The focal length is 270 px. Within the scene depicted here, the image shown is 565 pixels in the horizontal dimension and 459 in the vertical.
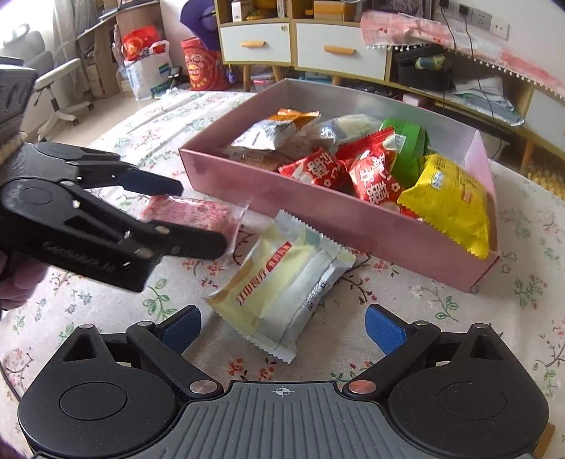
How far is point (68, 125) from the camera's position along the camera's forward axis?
1.465 m

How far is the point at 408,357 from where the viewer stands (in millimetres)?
65

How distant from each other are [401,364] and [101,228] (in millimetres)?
121

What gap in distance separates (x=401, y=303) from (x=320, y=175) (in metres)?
0.106

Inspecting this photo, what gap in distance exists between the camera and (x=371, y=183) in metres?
0.175

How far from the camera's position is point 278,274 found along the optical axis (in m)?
0.162

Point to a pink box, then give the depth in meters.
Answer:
(319,206), 0.175 meters

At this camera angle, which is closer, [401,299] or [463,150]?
[401,299]

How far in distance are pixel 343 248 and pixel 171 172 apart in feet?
0.634

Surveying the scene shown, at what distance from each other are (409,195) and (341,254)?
59 mm

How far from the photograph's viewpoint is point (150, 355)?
0.213ft

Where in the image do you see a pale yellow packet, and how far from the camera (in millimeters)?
(283, 286), 155 millimeters

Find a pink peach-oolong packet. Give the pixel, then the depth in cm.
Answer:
[196, 213], 18.1 cm

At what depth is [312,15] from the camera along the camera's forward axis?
831 millimetres

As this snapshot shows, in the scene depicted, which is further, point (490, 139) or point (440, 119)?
point (490, 139)

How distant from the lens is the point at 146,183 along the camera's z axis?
7.35 inches

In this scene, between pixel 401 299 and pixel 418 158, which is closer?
pixel 401 299

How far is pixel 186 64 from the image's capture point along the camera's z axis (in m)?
1.248

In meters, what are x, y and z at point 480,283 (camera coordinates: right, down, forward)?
(0.149, 0.038, 0.161)

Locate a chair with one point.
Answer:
(47, 83)

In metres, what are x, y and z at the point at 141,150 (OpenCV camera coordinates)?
(-0.182, -0.105, 0.307)
